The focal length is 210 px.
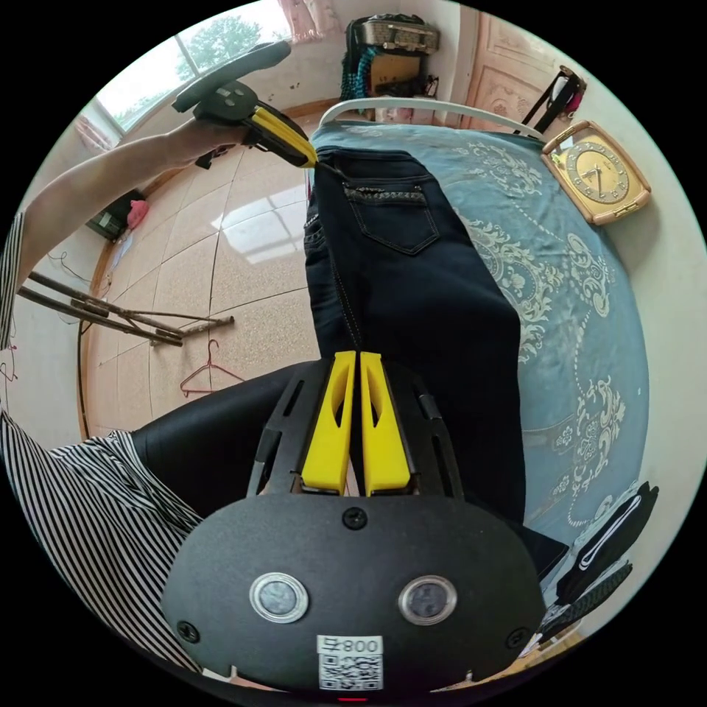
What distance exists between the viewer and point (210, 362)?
1.01 meters

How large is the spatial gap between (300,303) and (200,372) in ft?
2.37

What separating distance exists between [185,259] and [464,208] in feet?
5.86

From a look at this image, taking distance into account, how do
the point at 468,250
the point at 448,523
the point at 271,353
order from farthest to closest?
the point at 271,353 → the point at 468,250 → the point at 448,523

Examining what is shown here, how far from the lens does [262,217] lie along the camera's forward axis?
1.12 m

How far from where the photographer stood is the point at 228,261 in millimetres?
1091

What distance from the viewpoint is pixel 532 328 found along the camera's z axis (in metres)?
0.33

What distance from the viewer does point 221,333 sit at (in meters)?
1.02

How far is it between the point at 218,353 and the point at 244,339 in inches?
7.45

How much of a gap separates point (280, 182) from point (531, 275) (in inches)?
67.66

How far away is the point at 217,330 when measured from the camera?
102.7 cm

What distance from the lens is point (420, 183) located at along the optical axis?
33.0 cm

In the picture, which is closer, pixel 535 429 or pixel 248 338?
pixel 535 429

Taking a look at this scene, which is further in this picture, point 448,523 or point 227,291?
point 227,291

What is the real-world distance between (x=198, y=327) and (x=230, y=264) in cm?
43.7

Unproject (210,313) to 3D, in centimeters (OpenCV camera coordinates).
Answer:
(-87.8, -27.8, 105.0)

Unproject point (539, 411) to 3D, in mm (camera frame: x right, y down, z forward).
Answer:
(371, 105, 312)

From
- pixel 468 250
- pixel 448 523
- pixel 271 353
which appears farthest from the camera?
pixel 271 353

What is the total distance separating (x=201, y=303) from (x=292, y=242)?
68.9cm

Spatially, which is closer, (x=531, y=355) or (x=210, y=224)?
(x=531, y=355)

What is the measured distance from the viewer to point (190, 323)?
3.411ft

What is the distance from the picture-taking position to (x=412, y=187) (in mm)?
323

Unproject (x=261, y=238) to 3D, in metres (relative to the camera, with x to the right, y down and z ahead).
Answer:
(-0.594, -0.755, 1.091)
